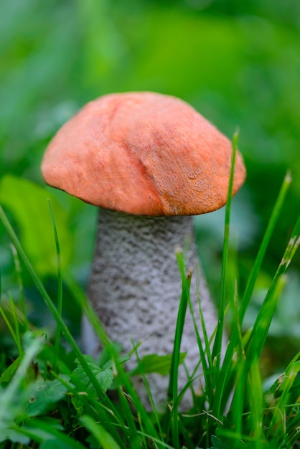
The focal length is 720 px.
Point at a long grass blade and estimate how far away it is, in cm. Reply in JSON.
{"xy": [247, 297], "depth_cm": 24.3}
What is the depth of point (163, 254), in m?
0.305
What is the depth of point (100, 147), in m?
0.277
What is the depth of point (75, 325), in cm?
36.1
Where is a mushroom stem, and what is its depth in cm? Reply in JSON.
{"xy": [146, 292], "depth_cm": 30.7}
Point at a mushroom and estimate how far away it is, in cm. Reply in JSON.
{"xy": [143, 214], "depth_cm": 27.4}
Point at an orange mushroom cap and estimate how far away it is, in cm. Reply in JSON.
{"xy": [142, 156], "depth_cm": 27.4}
